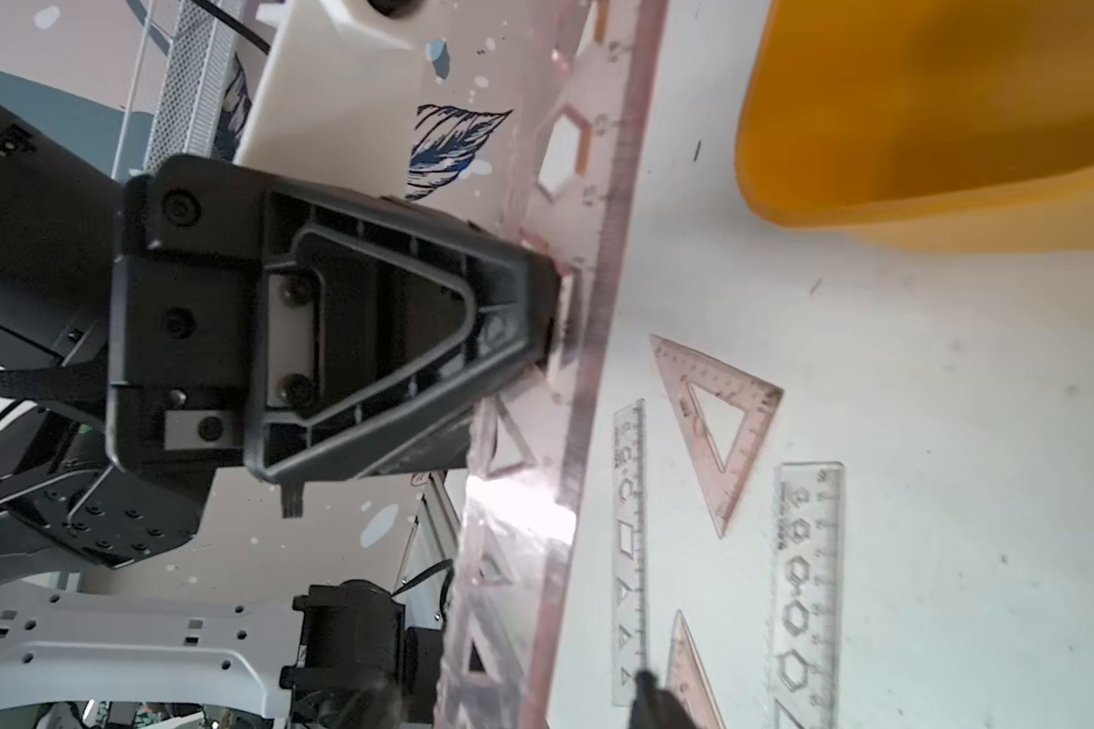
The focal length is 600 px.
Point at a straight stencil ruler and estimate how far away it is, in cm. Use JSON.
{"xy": [802, 643], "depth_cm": 22.6}
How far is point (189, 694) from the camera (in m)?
0.360
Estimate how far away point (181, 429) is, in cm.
13.0
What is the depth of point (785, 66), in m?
0.229
